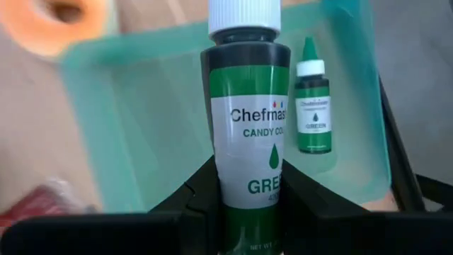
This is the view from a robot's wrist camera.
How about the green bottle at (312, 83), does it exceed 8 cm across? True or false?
False
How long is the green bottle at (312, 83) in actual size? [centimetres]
12.0
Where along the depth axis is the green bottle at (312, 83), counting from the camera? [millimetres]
226
